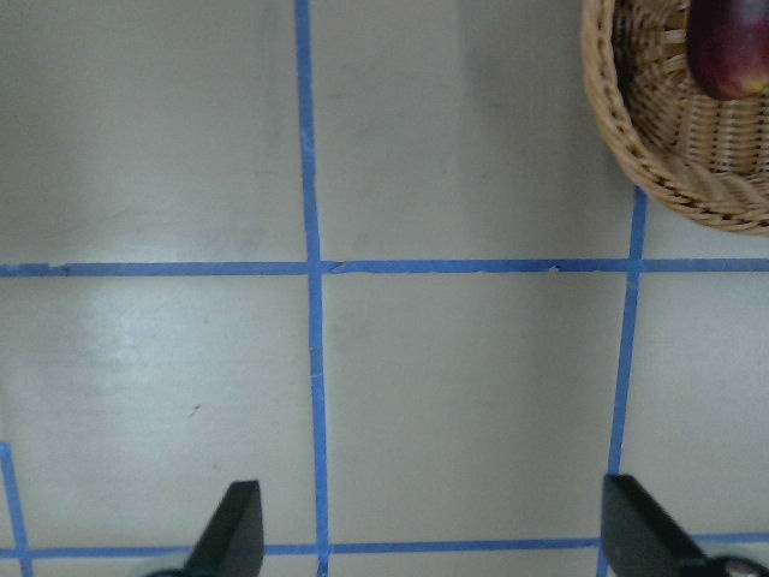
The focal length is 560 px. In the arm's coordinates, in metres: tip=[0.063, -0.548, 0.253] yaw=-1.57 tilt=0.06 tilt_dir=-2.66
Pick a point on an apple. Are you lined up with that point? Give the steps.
Apple: at (727, 30)
Where the gripper would land: (393, 308)
Gap right in the image ≈ 0.197 m
Gap up in the image ≈ 0.175 m
Image right, in the arm's axes = (cos(yaw), sin(yaw)) = (cos(-1.57), sin(-1.57)) = (0.001, -1.000)
Image up, in the arm's axes = (-sin(yaw), cos(yaw)) = (1.000, 0.001)
Move = gap right * image right + gap up * image up = 0.197 * (0.001, -1.000) + 0.175 * (1.000, 0.001) = (0.175, -0.197) m
Target = tip + move = (0.063, -0.548) + (0.175, -0.197) = (0.238, -0.745) m
Length of the move = sqrt(0.175^2 + (-0.197)^2) = 0.264 m
Lined up (within 0.02 m)? 0.264 >= 0.02, so no
